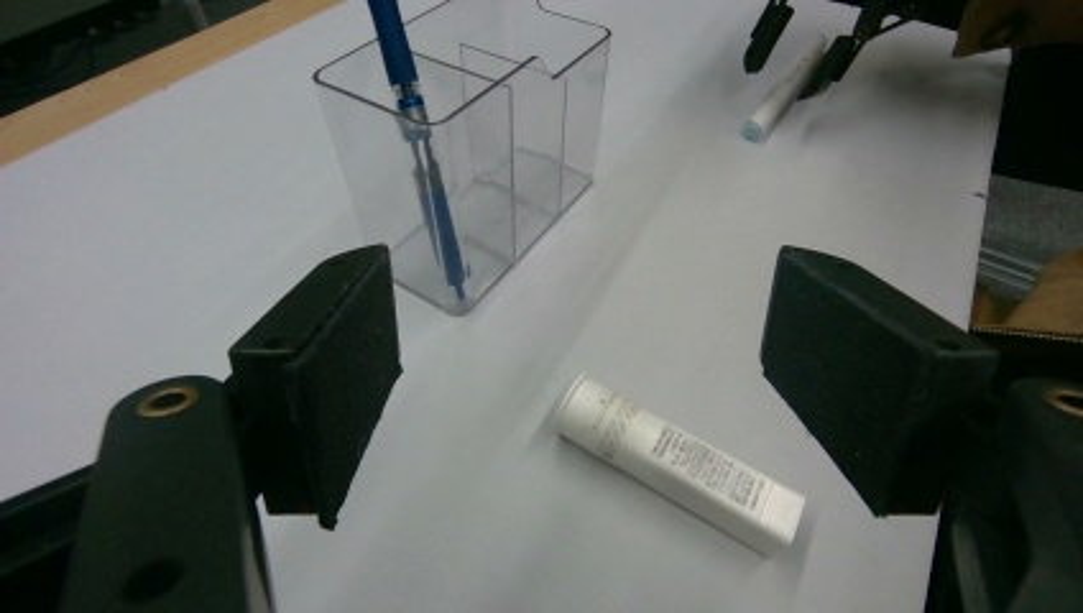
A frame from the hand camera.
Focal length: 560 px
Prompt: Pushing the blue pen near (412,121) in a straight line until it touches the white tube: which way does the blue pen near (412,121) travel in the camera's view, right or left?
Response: right

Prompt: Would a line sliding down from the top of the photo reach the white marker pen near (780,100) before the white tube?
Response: yes

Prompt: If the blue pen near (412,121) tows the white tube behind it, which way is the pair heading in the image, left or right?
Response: left

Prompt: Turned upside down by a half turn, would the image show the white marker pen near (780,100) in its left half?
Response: yes

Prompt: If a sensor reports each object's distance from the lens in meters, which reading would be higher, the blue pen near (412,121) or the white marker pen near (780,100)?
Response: the white marker pen

